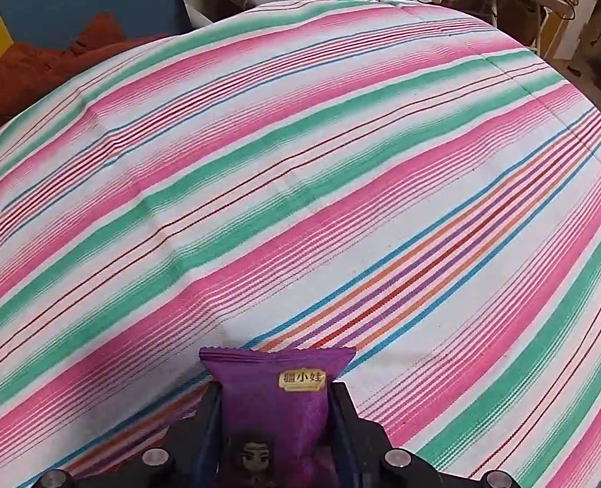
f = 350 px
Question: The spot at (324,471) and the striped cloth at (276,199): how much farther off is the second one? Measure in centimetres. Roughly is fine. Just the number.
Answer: 9

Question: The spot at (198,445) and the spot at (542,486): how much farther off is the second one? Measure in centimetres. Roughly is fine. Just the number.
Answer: 3

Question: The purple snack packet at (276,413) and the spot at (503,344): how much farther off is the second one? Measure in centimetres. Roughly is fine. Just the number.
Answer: 5

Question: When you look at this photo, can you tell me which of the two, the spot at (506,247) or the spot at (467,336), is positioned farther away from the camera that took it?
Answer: spot at (506,247)

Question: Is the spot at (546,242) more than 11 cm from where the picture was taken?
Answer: yes

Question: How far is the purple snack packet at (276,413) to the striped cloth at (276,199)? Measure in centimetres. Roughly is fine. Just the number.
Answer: 11

